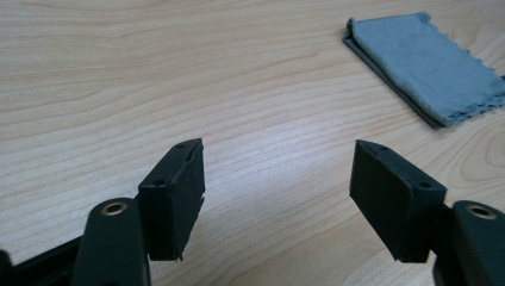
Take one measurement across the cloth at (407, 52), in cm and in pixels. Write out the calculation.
True size ≈ 12.3 cm
Endpoints: (365, 19), (483, 112)
Size in the image = √((483 − 365)² + (112 − 19)²) = 150 px
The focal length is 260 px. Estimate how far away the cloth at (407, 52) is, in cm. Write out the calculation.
Depth = focal length × true size ÷ size in the image = 260 × 12.3 ÷ 150 = 21.3 cm
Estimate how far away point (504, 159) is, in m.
0.175
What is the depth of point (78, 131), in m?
0.129
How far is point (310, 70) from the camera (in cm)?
19.1
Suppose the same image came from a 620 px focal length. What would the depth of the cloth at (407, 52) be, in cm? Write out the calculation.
Depth = focal length × true size ÷ size in the image = 620 × 12.3 ÷ 150 = 50.8 cm
